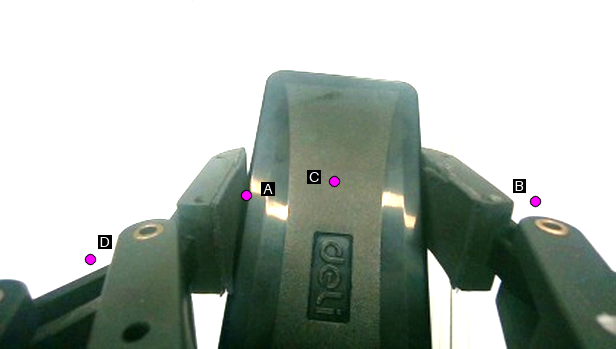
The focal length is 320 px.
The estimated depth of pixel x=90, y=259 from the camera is one hundred fifty-one millimetres.
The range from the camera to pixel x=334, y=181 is eighty-two millimetres.
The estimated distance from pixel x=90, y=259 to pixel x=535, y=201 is two hundred twenty-four millimetres.
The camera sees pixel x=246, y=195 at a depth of eighty-four millimetres.
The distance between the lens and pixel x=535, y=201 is one hundred sixty-two millimetres.
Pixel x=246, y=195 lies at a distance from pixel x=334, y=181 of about twenty-four millimetres.
